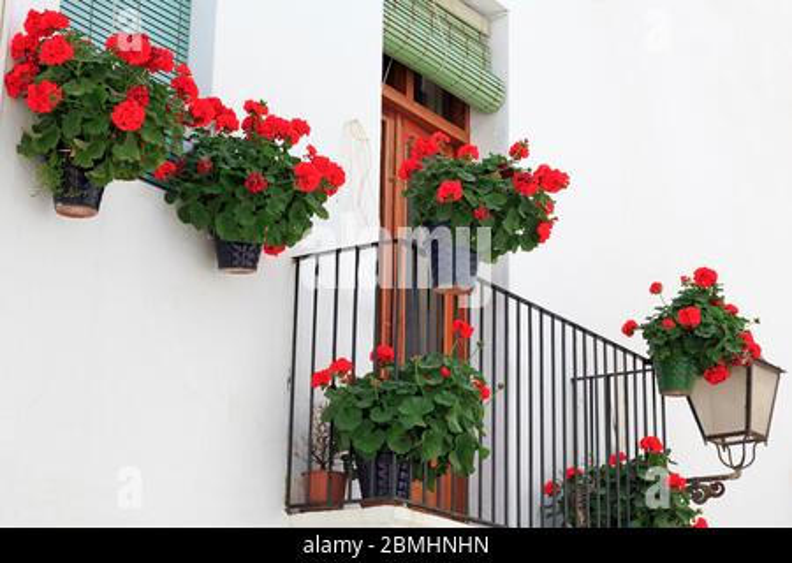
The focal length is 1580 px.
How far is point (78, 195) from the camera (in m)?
5.656
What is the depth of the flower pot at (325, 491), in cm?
635.9
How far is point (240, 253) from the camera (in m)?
6.258
